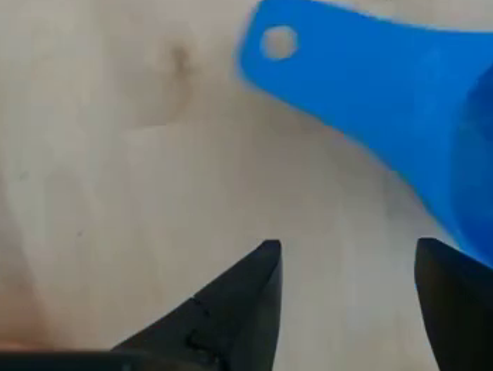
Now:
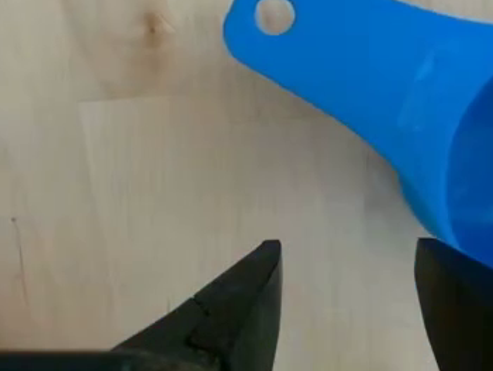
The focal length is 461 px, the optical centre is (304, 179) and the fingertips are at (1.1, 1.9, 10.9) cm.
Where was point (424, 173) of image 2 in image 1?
[425, 175]
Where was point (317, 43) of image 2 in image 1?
[317, 64]
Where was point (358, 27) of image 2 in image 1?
[353, 47]
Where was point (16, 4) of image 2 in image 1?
[72, 52]
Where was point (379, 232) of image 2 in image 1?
[400, 232]
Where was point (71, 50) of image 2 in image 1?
[116, 85]
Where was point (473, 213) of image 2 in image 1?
[484, 210]
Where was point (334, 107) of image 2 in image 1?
[335, 119]
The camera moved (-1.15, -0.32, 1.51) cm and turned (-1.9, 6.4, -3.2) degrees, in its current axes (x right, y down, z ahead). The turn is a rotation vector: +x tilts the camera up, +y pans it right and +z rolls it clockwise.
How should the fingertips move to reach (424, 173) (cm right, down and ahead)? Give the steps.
Same point in image 1: (425, 175)
Lens distortion: small
With the camera's turn undone = (425, 175) rotated by (1.9, -6.4, 3.2) degrees = (372, 165)
Parallax in x = 372 − 424 = -52 px
Pixels from centre = 372 − 304 = 68 px
Depth = (focal length × move right − pixels from centre × move ahead) ÷ parallax = (461 × (-1.15) − 68 × 1.51) ÷ (-52) = (-530.15 − 102.68) ÷ (-52) = -632.83 ÷ (-52) = 12.2 cm
Right of the camera = (x − centre x) × depth ÷ focal length = (424 − 304) × 12.2 ÷ 461 = 3.2 cm
Down from the camera = (y − centre y) × depth ÷ focal length = (173 − 179) × 12.2 ÷ 461 = -0.2 cm
Offset = (right, down, depth) − fingertips = (3.2, -0.2, 12.2) − (1.1, 1.9, 10.9) = (2.1, -2.1, 1.3) cm
Between the fingers? no
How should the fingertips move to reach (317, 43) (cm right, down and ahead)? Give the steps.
Same point in image 1: (317, 64)
Lens distortion: small
With the camera's turn undone = (317, 64) rotated by (1.9, -6.4, 3.2) degrees = (272, 47)
Parallax in x = 272 − 317 = -45 px
Pixels from centre = 272 − 304 = -32 px
Depth = (focal length × move right − pixels from centre × move ahead) ÷ parallax = (461 × (-1.15) − (-32) × 1.51) ÷ (-45) = (-530.15 − (-48.32)) ÷ (-45) = -481.83 ÷ (-45) = 10.7 cm
Right of the camera = (x − centre x) × depth ÷ focal length = (317 − 304) × 10.7 ÷ 461 = 0.3 cm
Down from the camera = (y − centre y) × depth ÷ focal length = (43 − 179) × 10.7 ÷ 461 = -3.2 cm
Offset = (right, down, depth) − fingertips = (0.3, -3.2, 10.7) − (1.1, 1.9, 10.9) = (-0.8, -5.1, -0.2) cm
Between the fingers? no
